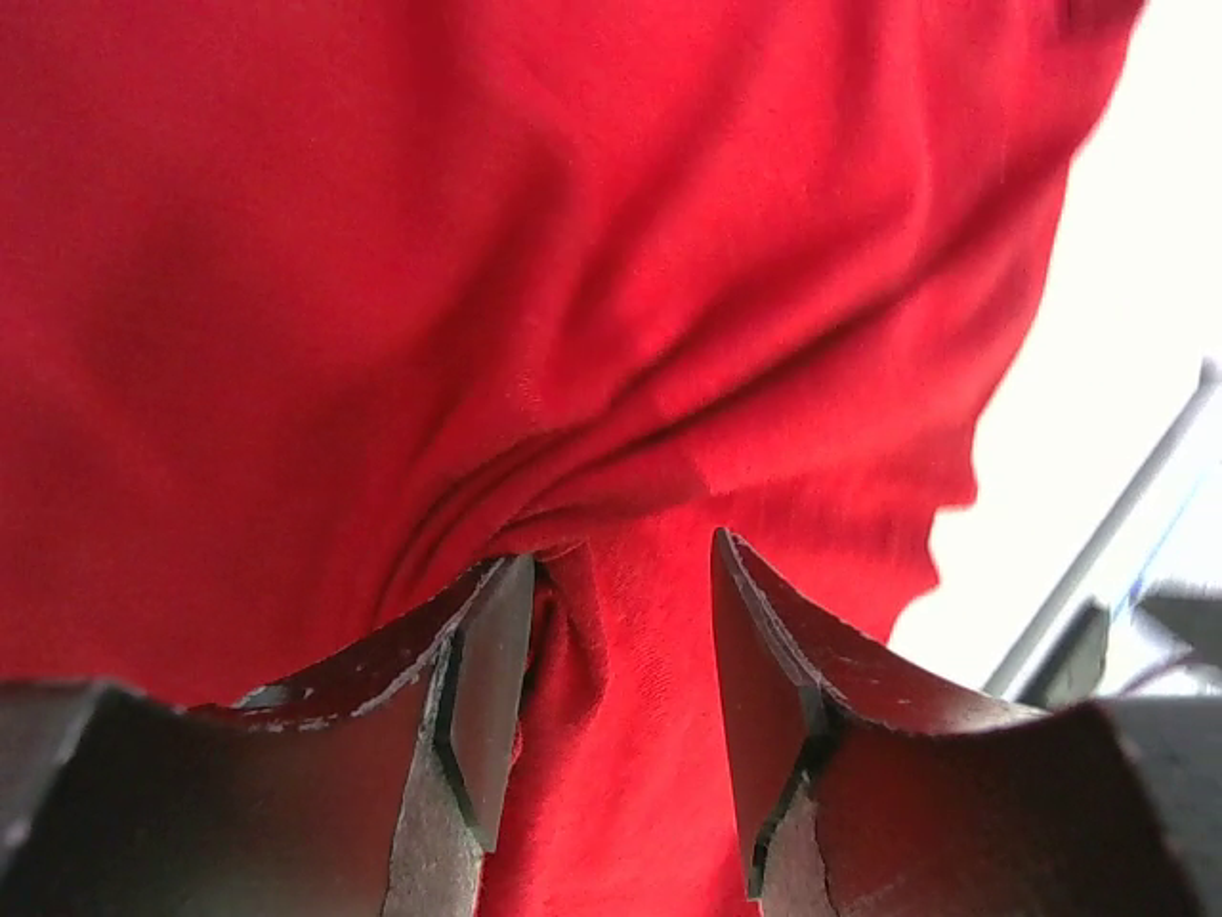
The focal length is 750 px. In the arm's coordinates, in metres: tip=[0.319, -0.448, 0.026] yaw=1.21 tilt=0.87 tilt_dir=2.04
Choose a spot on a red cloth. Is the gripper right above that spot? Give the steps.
Red cloth: pixel (388, 295)
Spot straight below the gripper: (583, 541)
Gap right in the image ≈ -0.036 m
Gap up in the image ≈ 0.052 m
Image right, in the arm's axes = (cos(yaw), sin(yaw)) = (cos(1.21), sin(1.21)) = (0.353, 0.936)
Image up, in the arm's axes = (-sin(yaw), cos(yaw)) = (-0.936, 0.353)
Move = gap right × image right + gap up × image up = -0.036 × (0.353, 0.936) + 0.052 × (-0.936, 0.353) = (-0.061, -0.015) m
Target = tip + move = (0.319, -0.448) + (-0.061, -0.015) = (0.258, -0.463) m
Length of the move = √((-0.061)² + (-0.015)²) = 0.063 m
Lined up (within 0.02 m)? 0.063 ≥ 0.02, so no
